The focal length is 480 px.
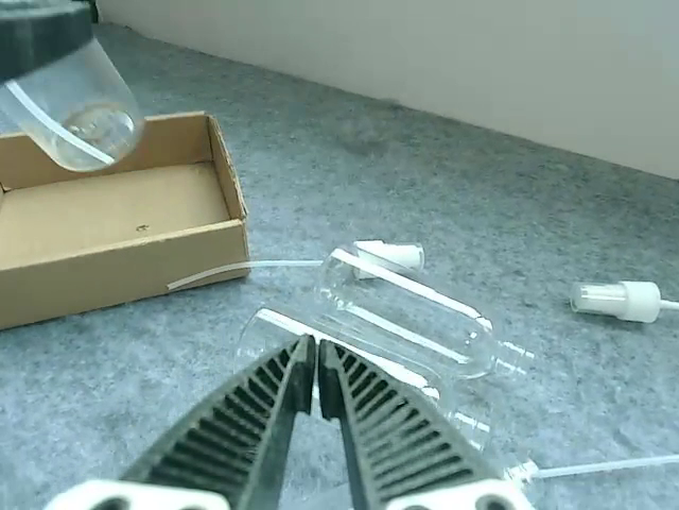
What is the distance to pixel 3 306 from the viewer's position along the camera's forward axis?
23.6cm

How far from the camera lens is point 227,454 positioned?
87 millimetres

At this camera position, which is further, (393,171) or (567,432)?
(393,171)

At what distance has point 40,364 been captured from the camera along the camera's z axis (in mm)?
233

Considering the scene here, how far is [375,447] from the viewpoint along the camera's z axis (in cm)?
8.8

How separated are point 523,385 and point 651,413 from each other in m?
0.059

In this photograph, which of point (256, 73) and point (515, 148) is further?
point (256, 73)

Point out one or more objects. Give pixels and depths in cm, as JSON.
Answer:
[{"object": "cardboard box", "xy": [138, 253], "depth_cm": 24.3}]

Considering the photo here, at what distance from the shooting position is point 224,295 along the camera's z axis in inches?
10.73

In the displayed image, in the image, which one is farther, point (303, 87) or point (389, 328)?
point (303, 87)

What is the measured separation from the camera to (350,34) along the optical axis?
47.2 centimetres

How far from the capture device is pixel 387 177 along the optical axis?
14.85 inches

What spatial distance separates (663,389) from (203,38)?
57.4cm

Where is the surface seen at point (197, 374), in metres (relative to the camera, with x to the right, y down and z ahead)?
(-0.075, 0.058, 0.233)

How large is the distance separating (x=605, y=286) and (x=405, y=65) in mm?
290

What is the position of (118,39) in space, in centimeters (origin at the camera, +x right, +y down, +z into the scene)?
(-29.2, -27.0, 60.1)

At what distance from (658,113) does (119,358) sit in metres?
0.411

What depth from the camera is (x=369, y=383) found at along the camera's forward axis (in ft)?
0.362
